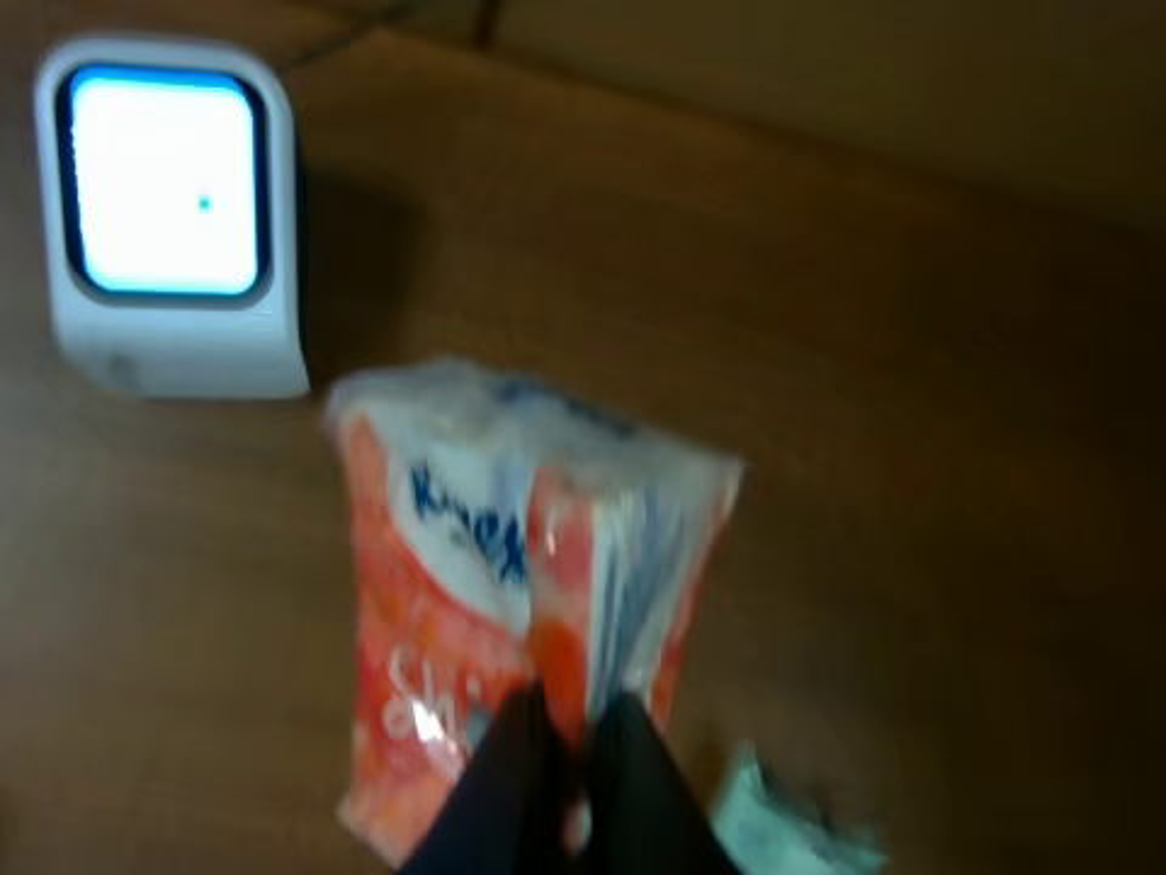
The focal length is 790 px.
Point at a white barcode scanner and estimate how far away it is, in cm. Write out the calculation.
Location: (163, 110)
Edge pixels: (43, 224), (296, 211)
Apparent size = sqrt((296 - 43)^2 + (224 - 211)^2) = 253 px
Real size: about 8.8 cm
Distance from the camera = focal length * real size / apparent size = 790 * 8.8 / 253 = 27.5 cm
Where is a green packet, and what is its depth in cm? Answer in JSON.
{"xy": [780, 839], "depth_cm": 36.8}
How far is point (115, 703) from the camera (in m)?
0.327
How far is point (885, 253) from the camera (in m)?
0.430
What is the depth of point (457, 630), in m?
0.111
